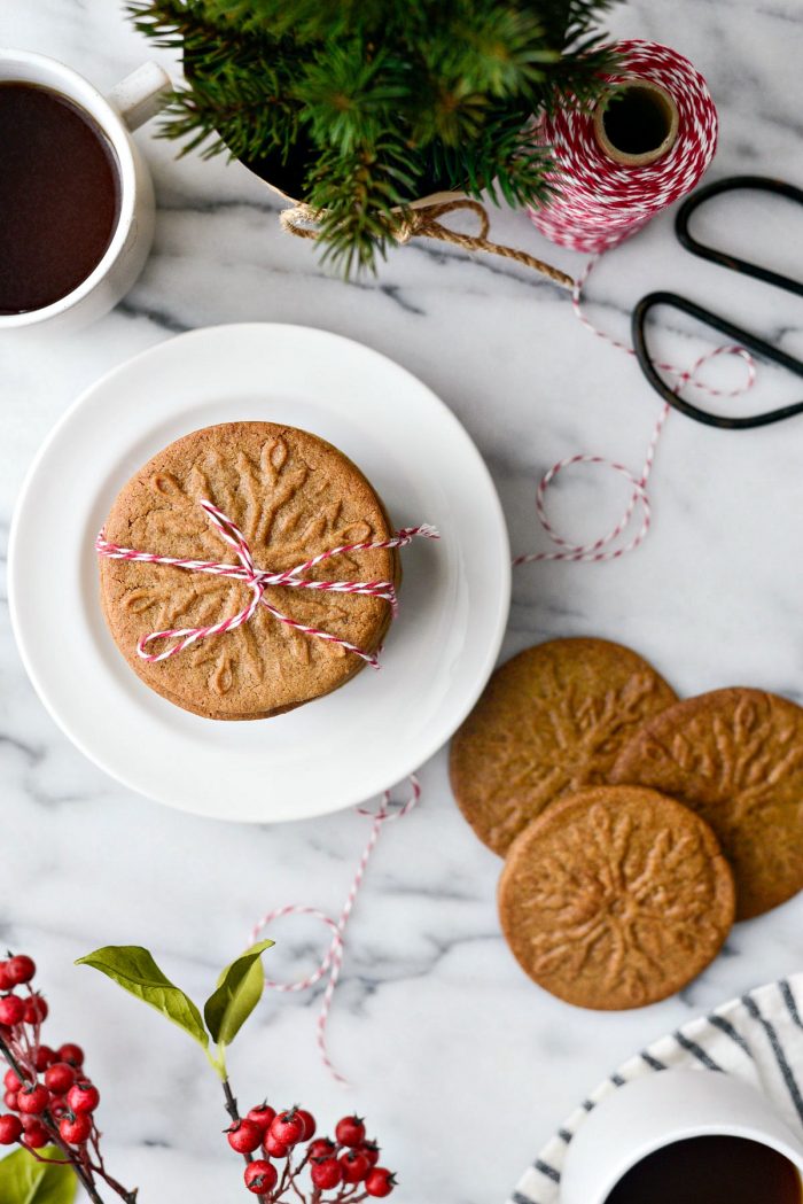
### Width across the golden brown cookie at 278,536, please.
9.2 cm

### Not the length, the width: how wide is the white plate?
16.8 cm

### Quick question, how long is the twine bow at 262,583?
10.5 cm

